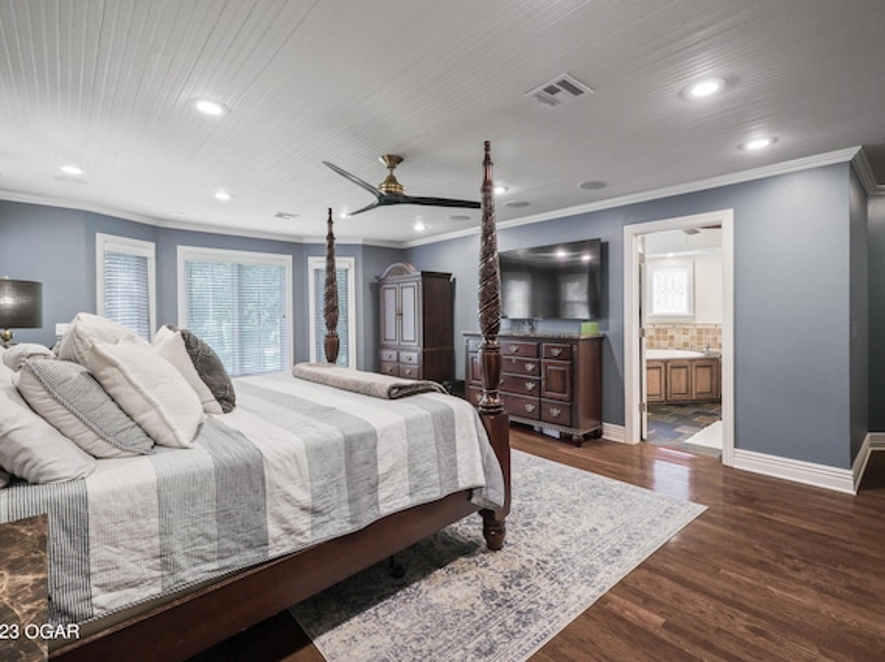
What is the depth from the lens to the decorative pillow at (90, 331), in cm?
153.8
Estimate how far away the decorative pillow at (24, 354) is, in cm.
186.1
